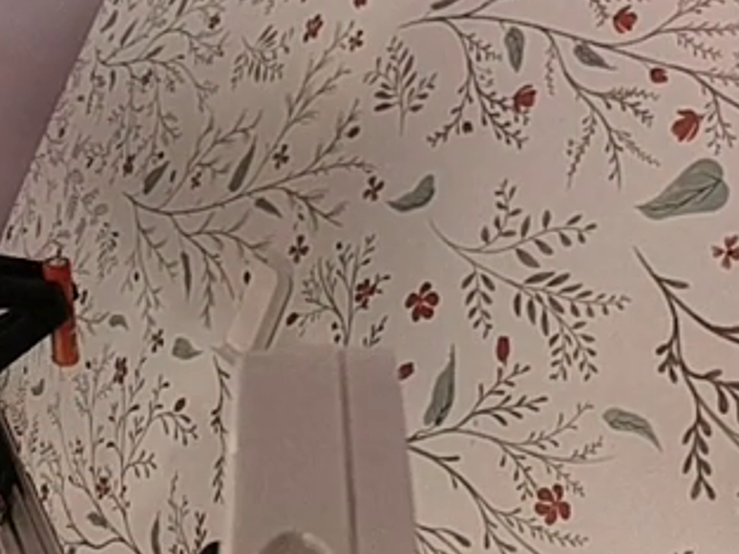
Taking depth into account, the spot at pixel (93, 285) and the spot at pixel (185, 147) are 5.2 in apart.
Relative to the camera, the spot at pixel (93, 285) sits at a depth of 22.4 in.
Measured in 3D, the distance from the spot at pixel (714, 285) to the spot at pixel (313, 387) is 8.4 in.
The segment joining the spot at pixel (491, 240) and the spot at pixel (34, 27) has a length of 25.1 in.
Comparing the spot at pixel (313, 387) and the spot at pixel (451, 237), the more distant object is the spot at pixel (451, 237).
